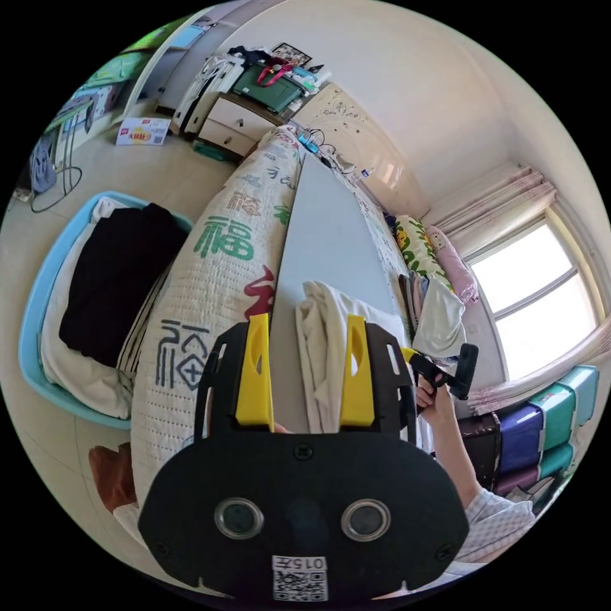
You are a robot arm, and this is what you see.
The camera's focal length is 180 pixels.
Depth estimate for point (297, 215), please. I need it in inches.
16.1 in
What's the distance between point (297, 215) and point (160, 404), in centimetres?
45.3 cm
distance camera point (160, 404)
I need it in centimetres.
12.8 cm
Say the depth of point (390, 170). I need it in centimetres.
155.8 cm
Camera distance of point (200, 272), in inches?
8.3 in
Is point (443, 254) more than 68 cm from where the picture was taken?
yes
